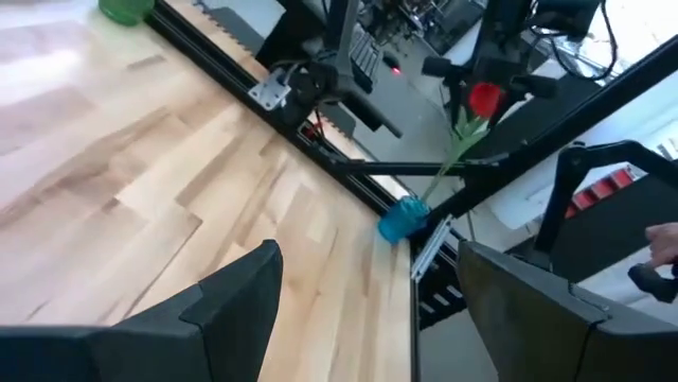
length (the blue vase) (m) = 0.103
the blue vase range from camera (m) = 0.672
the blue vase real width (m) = 0.064
